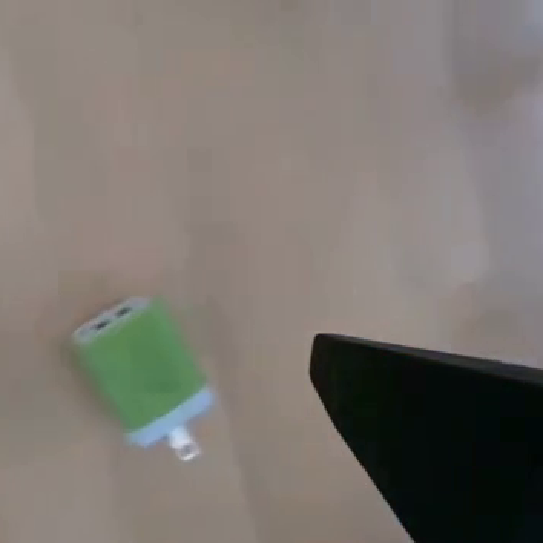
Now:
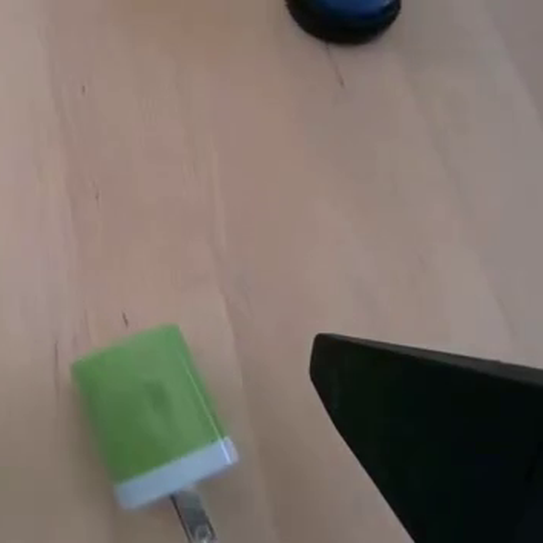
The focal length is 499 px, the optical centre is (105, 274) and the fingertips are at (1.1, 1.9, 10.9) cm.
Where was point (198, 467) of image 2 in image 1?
[186, 412]
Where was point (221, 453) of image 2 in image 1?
[203, 399]
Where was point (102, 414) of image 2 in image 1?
[104, 386]
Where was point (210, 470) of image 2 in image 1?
[195, 412]
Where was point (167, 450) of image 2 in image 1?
[163, 405]
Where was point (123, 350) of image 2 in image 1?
[117, 337]
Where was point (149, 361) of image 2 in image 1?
[142, 341]
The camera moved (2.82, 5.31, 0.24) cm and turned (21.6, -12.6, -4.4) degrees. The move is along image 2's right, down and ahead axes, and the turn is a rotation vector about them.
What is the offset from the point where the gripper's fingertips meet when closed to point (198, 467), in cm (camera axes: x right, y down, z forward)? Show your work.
In image 1: (186, 412)
Lens distortion: small
Corrected for the turn = (186, 412) rotated by (-21.6, 12.6, 4.4) degrees = (315, 685)
Parallax in y = 685 - 467 = 218 px
Pixels from centre = 685 - 274 = 411 px
Depth = (focal length · move down - pixels from centre · move ahead) / parallax = (499 · 5.31 - 411 · 0.24) / 218 = (2649.69 - 98.64) / 218 = 2551.05 / 218 = 11.7 cm
Right of the camera = (x - centre x) · depth / focal length = (198 - 105) · 11.7 / 499 = 2.2 cm
Down from the camera = (y - centre y) · depth / focal length = (467 - 274) · 11.7 / 499 = 4.5 cm
From the fingertips = (right, down, depth) - fingertips = (2.2, 4.5, 11.7) - (1.1, 1.9, 10.9) = (1.1, 2.6, 0.8) cm
Between the fingers? no
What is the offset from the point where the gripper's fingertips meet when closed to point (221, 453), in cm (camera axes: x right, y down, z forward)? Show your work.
In image 1: (203, 399)
Lens distortion: small
Corrected for the turn = (203, 399) rotated by (-21.6, 12.6, 4.4) degrees = (338, 669)
Parallax in y = 669 - 453 = 216 px
Pixels from centre = 669 - 274 = 395 px
Depth = (focal length · move down - pixels from centre · move ahead) / parallax = (499 · 5.31 - 395 · 0.24) / 216 = (2649.69 - 94.8) / 216 = 2554.89 / 216 = 11.8 cm
Right of the camera = (x - centre x) · depth / focal length = (221 - 105) · 11.8 / 499 = 2.7 cm
Down from the camera = (y - centre y) · depth / focal length = (453 - 274) · 11.8 / 499 = 4.2 cm
From the fingertips = (right, down, depth) - fingertips = (2.7, 4.2, 11.8) - (1.1, 1.9, 10.9) = (1.6, 2.3, 0.9) cm
Between the fingers? no
